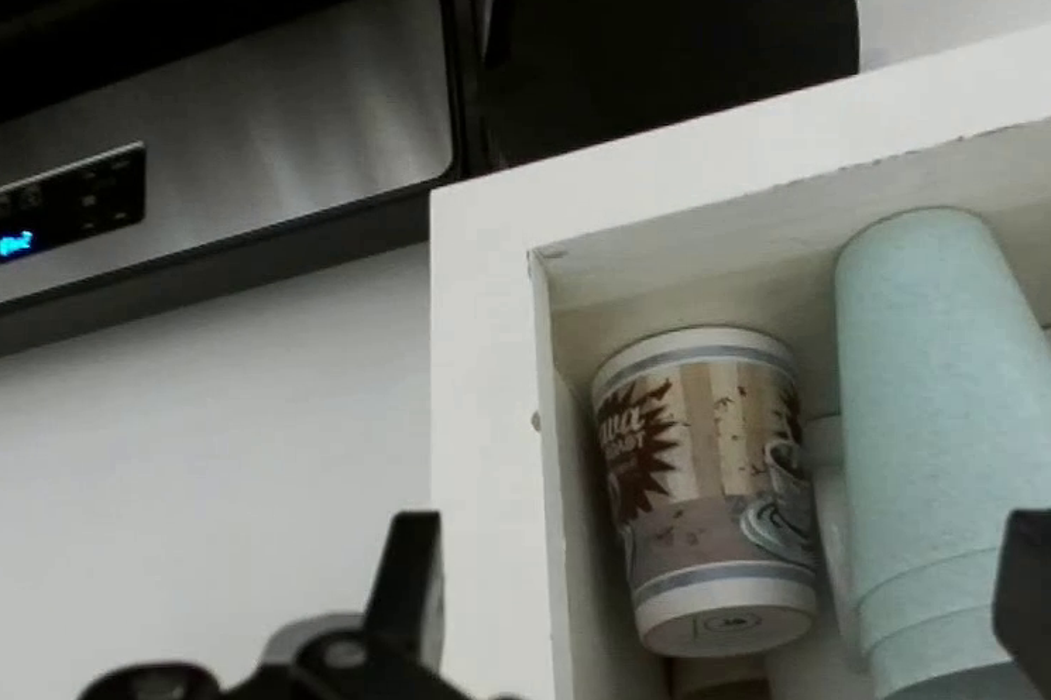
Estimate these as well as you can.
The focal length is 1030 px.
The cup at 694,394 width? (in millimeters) ~77 mm
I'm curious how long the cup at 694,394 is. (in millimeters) ~137 mm
